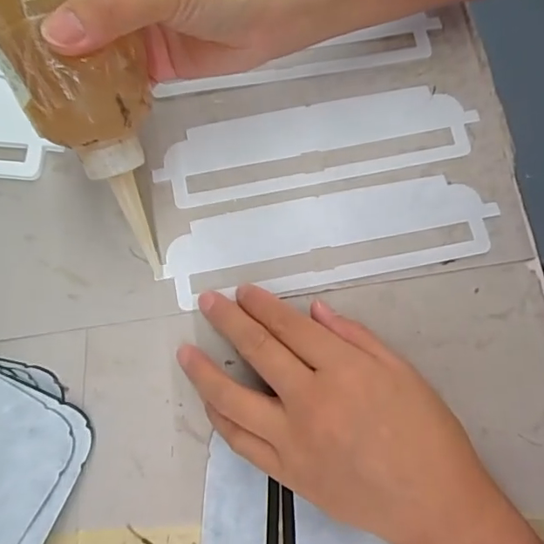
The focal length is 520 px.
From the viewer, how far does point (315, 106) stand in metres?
0.317

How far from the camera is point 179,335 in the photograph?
285 mm

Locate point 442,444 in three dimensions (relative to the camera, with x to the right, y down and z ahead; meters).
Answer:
(0.076, 0.077, 0.230)

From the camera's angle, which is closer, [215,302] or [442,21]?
[215,302]

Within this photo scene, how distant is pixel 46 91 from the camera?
0.717 ft

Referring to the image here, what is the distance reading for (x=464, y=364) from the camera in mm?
279

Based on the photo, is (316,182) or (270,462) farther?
(316,182)

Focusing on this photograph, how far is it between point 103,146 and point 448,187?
0.192m

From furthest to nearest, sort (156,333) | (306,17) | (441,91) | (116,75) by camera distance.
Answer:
1. (441,91)
2. (156,333)
3. (306,17)
4. (116,75)

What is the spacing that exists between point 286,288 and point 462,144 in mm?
136

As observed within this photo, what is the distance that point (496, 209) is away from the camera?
295mm

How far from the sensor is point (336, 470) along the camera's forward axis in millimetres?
232

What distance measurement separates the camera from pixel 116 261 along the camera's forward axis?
0.294 meters

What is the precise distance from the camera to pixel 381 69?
323 mm

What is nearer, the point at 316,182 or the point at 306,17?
the point at 306,17

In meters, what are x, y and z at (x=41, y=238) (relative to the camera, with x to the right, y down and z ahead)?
(-0.133, -0.019, 0.297)

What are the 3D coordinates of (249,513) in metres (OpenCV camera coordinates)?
(-0.011, 0.121, 0.258)

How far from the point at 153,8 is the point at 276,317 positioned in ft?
0.490

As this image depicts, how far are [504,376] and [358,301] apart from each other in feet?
0.284

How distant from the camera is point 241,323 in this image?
10.23 inches

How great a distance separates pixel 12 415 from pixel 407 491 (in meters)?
0.197

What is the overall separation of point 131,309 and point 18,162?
11.2cm

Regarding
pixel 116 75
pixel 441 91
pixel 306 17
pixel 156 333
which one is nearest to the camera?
pixel 116 75
